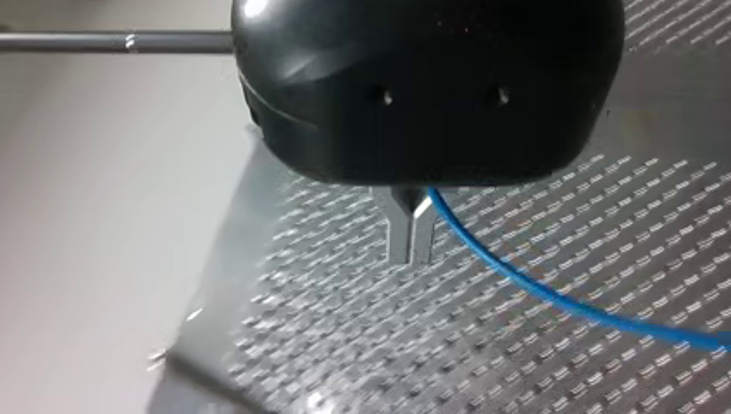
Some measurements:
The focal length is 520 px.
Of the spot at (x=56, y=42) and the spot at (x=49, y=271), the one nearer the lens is the spot at (x=49, y=271).
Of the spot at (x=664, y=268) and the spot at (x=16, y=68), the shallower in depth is the spot at (x=664, y=268).
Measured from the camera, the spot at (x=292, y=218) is 0.448 metres away.
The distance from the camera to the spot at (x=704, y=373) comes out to 0.321 metres.
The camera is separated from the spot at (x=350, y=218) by 0.435 metres.
